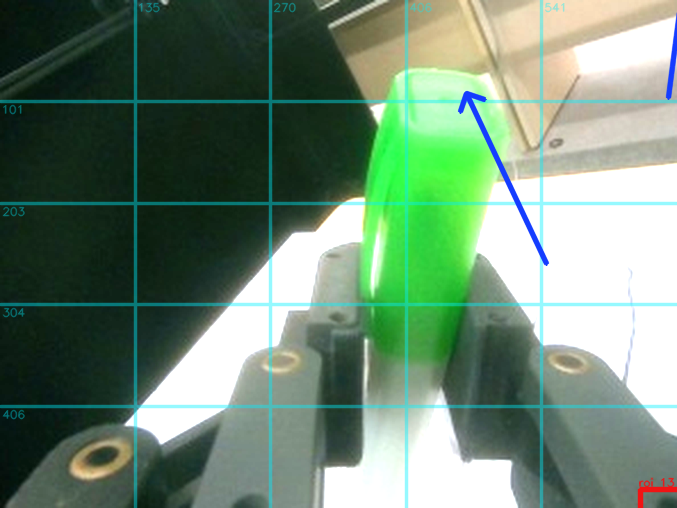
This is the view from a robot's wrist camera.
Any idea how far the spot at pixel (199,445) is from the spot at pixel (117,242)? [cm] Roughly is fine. 127 centimeters.
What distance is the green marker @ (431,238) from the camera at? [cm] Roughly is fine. 8 centimeters.
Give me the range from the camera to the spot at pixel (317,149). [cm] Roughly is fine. 157 centimeters.
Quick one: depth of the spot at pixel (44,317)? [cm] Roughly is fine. 112 centimeters.
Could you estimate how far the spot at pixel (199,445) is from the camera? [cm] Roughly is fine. 7 centimeters.
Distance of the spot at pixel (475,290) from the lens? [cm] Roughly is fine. 8 centimeters.
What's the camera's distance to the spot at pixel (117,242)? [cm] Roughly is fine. 122 centimeters.
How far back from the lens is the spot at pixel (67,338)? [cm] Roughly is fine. 115 centimeters.
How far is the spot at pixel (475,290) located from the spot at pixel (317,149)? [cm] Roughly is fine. 152 centimeters.
